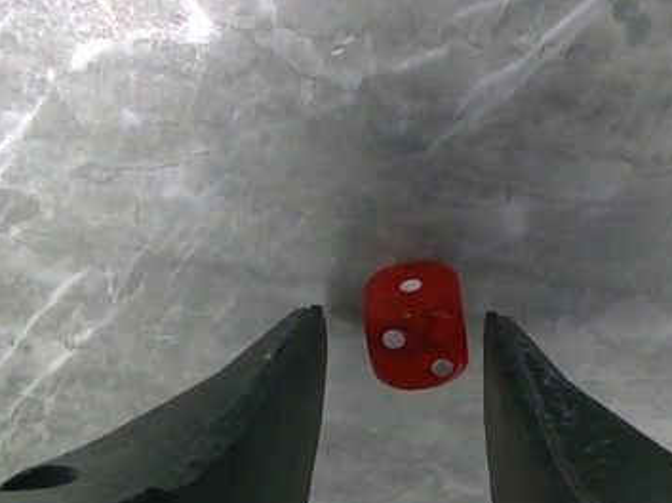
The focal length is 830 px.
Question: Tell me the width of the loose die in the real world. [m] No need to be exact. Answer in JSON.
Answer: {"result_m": 0.02}

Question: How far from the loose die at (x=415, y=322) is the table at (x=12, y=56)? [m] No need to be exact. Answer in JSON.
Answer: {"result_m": 0.08}

